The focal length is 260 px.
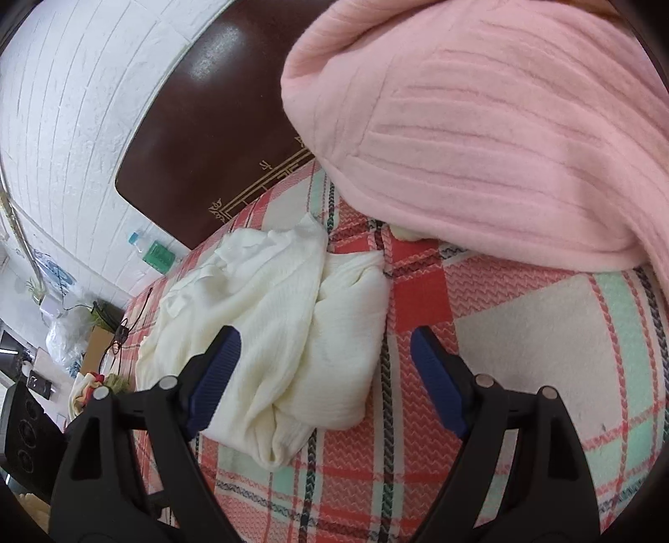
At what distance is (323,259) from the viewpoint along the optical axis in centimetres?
18.9

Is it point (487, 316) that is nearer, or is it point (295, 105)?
point (487, 316)

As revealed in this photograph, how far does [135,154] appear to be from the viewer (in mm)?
342

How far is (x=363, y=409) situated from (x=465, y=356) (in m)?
0.059

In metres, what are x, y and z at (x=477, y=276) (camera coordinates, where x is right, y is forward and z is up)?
(0.081, 0.120, -0.007)

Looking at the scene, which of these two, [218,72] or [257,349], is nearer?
[257,349]

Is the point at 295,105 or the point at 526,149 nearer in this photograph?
the point at 526,149

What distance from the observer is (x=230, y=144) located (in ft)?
1.096

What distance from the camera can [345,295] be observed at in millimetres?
139

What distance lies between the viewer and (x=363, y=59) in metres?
0.117

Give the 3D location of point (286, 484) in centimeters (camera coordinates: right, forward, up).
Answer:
(-2.6, 12.1, -14.5)

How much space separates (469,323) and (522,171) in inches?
3.04

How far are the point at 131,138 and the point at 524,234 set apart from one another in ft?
1.720

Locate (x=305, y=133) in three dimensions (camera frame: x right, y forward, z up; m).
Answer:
(-0.015, 0.179, 0.100)

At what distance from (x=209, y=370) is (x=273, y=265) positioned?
0.130 m

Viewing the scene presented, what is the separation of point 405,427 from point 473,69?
0.564 feet

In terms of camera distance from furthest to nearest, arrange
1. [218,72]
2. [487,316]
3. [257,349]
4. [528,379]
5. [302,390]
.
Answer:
[218,72], [257,349], [302,390], [487,316], [528,379]

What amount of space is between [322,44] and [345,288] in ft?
0.653

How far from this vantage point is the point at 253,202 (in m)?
0.394

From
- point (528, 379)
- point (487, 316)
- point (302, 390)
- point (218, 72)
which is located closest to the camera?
point (528, 379)

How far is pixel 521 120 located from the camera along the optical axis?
74 mm

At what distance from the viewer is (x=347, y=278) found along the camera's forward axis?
146 millimetres

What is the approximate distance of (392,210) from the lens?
137 mm
